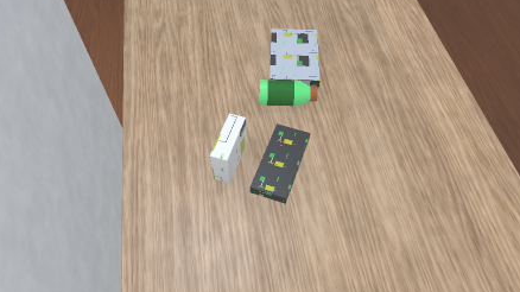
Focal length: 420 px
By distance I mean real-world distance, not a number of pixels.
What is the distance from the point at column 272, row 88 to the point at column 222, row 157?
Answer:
196 millimeters
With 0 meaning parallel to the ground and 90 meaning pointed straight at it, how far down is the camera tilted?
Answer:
55 degrees
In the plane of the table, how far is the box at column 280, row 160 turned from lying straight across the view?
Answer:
70 degrees
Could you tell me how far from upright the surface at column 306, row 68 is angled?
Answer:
90 degrees
